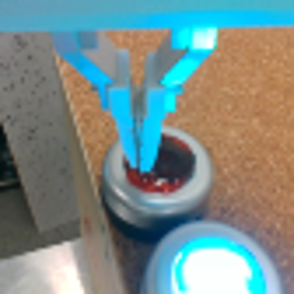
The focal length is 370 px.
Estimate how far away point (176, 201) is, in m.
0.204
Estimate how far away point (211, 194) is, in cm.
25.2
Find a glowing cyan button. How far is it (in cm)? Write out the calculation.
Pixel: (204, 264)
Edge pixels: (173, 266), (257, 266)
Span in the image = 257 - 173 = 84 px
Physical span ~ 4.0 cm
Depth = focal length * physical span / span in the image = 370 * 4.0 / 84 = 17.6 cm
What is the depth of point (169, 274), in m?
0.170
